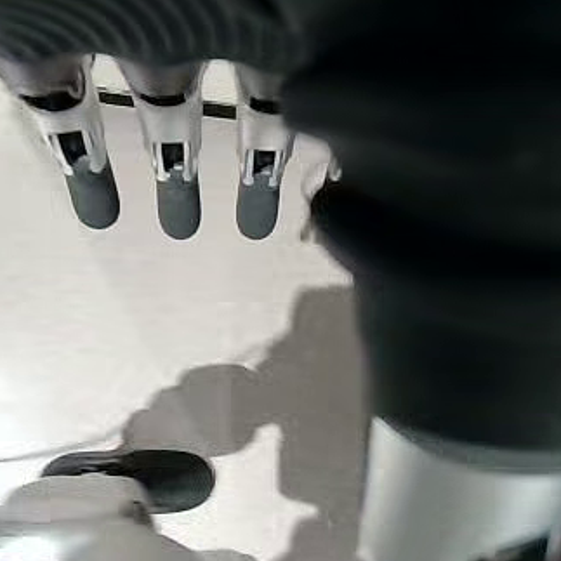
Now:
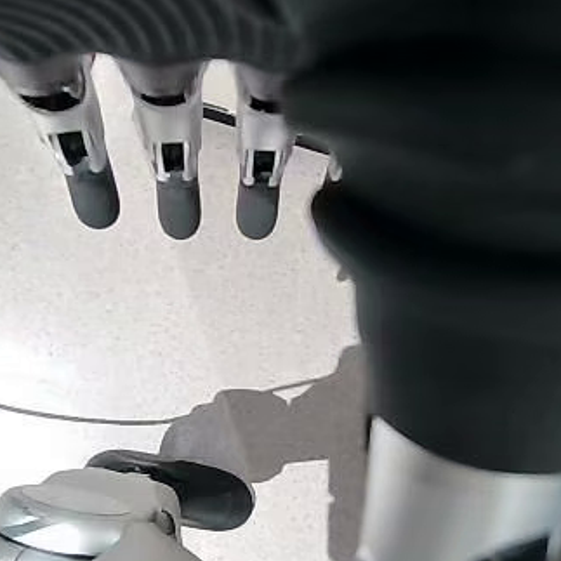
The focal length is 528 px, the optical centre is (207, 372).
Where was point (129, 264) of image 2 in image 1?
[39, 268]
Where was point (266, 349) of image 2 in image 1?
[197, 325]
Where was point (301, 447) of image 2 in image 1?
[257, 412]
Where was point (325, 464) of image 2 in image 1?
[282, 424]
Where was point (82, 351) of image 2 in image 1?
[10, 366]
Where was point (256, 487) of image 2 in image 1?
[215, 461]
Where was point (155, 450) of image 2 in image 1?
[107, 447]
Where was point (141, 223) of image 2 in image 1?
[42, 223]
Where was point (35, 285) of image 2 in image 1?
out of view
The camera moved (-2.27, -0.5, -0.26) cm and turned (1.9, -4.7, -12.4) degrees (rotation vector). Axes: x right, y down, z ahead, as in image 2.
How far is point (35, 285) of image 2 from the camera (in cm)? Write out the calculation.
Match in image 1: out of view, so can't triangulate
Estimated depth ≈ 66.5 cm
